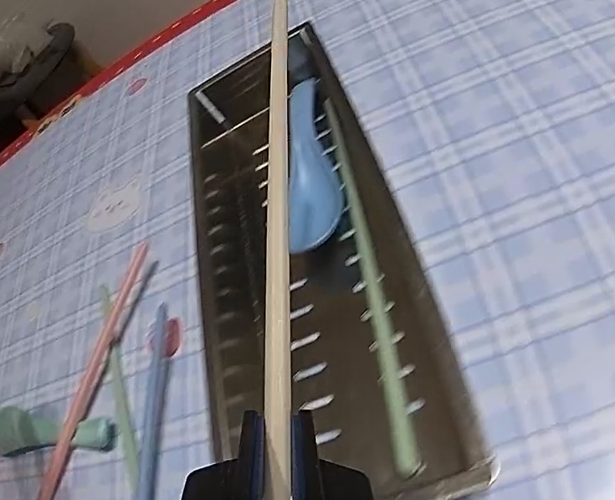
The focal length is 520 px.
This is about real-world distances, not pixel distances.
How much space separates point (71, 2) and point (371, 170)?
1.24 metres

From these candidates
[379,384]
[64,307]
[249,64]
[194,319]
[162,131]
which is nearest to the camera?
[379,384]

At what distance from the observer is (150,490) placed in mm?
229

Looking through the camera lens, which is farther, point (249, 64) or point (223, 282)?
point (249, 64)

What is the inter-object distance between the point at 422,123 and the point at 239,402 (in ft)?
0.58

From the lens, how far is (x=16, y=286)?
1.321 feet

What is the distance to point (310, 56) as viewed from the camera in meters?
0.32

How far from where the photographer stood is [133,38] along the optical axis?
1218 mm

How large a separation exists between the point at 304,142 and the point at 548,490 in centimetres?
20.7

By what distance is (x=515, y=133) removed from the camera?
0.24 m

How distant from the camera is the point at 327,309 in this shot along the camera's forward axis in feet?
0.78

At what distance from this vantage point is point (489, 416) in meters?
0.18

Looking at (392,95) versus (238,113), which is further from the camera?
(238,113)

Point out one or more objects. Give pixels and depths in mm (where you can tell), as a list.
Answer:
- tray [236,271]: 236 mm
- blue chopstick [156,396]: 260 mm
- beige chopstick [277,203]
- green spoon [25,430]: 280 mm

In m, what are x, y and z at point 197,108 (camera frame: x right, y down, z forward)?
(-0.070, -0.092, 0.317)

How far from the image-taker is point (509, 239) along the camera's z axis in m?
0.21

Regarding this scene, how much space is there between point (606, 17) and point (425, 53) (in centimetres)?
12.0

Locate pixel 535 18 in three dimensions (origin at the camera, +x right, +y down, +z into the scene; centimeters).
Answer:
(14.3, -14.6, 27.5)
